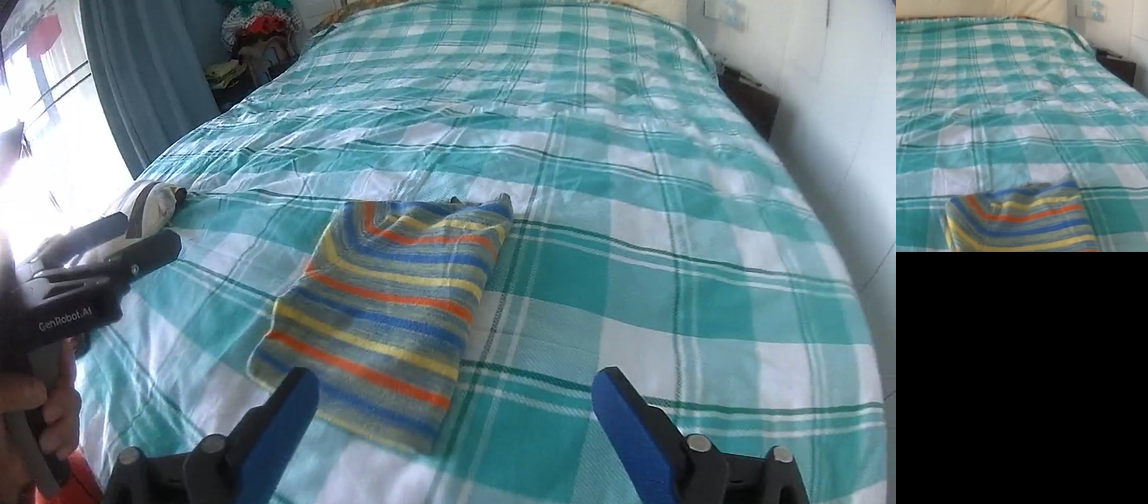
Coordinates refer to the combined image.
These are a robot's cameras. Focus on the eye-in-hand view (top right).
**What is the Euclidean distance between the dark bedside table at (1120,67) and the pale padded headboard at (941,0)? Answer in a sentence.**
My estimate is 117.3 cm.

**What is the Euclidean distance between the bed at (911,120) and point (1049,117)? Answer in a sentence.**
My estimate is 36.1 cm.

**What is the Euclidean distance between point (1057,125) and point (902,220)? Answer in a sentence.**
My estimate is 44.4 cm.

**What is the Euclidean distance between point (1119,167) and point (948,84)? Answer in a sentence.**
My estimate is 66.0 cm.

